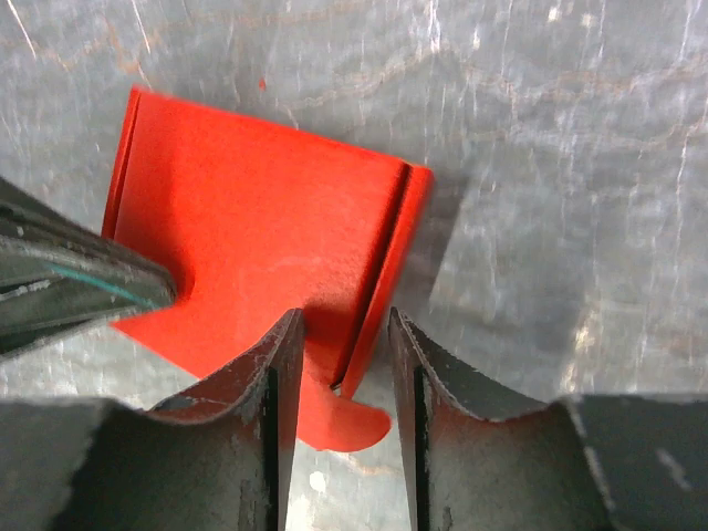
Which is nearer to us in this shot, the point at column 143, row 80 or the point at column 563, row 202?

The point at column 563, row 202

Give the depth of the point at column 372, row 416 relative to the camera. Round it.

6 in

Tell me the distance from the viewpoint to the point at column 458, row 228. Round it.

6 in

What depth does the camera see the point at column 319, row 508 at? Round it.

7 in

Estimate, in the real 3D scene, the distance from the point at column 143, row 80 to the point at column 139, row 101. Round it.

2 in

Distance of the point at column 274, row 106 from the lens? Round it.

7 in

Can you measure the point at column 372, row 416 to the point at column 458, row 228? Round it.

3 in

